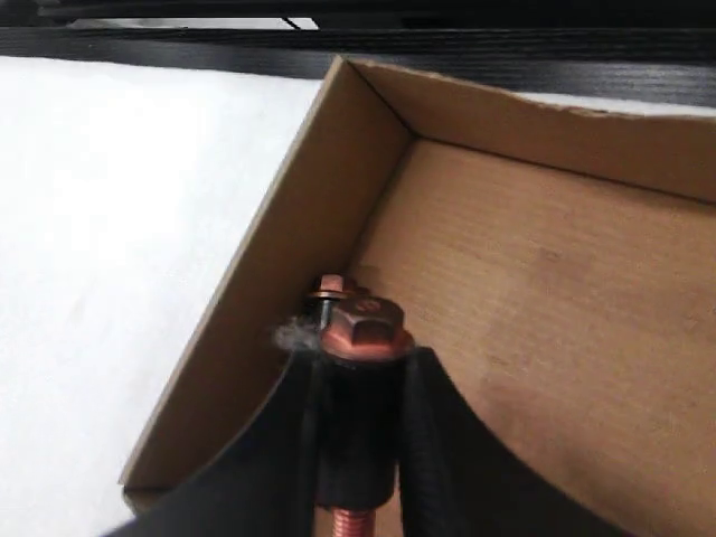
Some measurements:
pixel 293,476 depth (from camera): 3 inches.
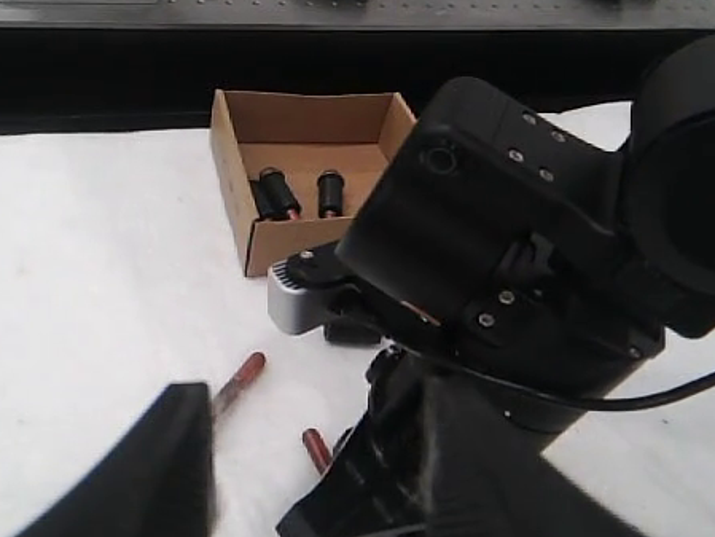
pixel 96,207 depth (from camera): 21 inches.
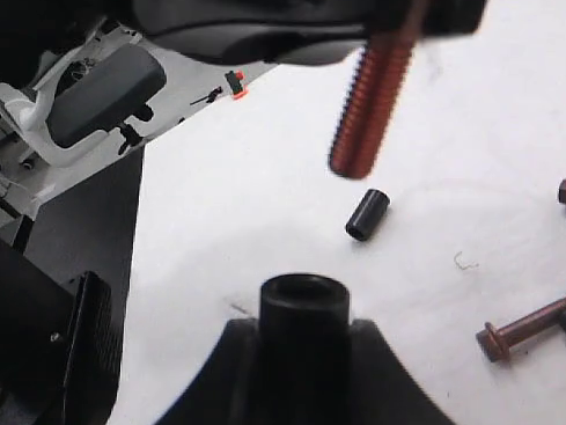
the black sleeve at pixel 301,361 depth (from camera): 4 inches.
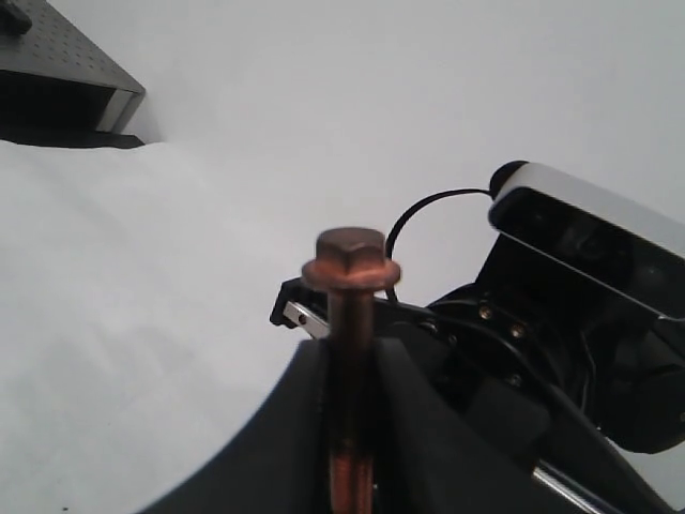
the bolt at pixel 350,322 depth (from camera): 4 inches.
